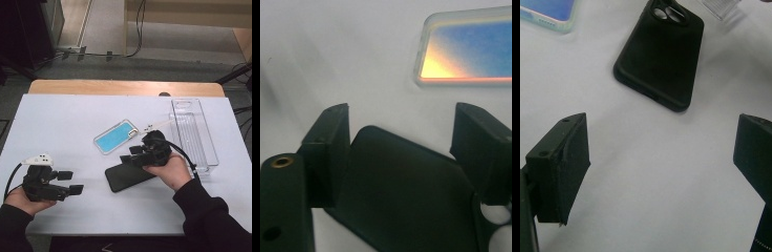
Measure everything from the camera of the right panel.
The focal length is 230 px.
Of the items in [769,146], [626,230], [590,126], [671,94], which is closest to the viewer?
[769,146]

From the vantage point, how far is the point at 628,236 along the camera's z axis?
143 mm

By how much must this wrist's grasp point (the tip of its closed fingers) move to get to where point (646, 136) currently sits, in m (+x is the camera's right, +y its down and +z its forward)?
(-0.006, 0.002, 0.072)

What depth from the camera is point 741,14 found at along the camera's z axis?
1.269 ft

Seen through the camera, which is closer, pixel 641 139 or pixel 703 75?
pixel 641 139

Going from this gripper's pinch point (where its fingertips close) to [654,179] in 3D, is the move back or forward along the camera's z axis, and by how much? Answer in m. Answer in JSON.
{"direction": "forward", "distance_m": 0.057}

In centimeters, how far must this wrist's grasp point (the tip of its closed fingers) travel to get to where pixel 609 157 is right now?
6.1

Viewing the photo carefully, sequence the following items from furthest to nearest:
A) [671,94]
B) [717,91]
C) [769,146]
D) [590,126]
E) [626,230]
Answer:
1. [717,91]
2. [671,94]
3. [590,126]
4. [626,230]
5. [769,146]

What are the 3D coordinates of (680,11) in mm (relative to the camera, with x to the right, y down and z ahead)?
(42, -143, 282)

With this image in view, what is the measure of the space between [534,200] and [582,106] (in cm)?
11.3

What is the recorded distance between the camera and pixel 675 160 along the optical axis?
0.186 metres

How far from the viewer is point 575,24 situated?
20.8 cm

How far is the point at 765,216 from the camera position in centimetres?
21.4

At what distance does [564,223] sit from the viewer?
7.3cm

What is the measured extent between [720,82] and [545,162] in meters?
0.241

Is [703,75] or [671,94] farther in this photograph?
[703,75]

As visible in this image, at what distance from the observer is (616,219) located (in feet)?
0.473

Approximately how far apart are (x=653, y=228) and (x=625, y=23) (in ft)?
0.659

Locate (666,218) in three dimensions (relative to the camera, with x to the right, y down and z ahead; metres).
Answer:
(0.014, 0.065, 0.160)

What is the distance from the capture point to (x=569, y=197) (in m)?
0.078

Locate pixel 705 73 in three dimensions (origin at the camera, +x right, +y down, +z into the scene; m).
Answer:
(0.067, -0.059, 0.261)

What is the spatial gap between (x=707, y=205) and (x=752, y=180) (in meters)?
0.094

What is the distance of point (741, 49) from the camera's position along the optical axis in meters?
0.326

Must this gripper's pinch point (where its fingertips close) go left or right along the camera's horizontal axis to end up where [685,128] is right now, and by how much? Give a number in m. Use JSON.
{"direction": "right", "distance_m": 0.029}

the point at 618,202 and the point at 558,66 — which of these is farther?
the point at 558,66

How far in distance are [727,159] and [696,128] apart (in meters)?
0.040
